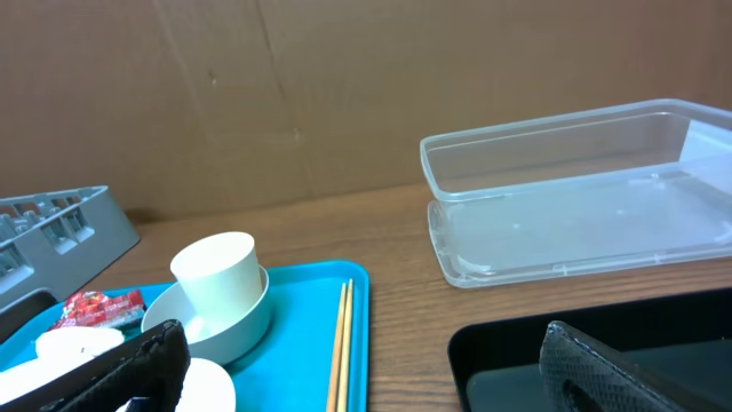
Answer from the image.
**Please report the left/right offset of the cup at [214, 267] from the gripper. I need it in cm. Format: JSON Count left as positive.**
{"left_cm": 13.8}

**Is the gripper going to be short of the cup at [214, 267] even after moving 50 cm in the direction it points? Format: JSON**
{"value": false}

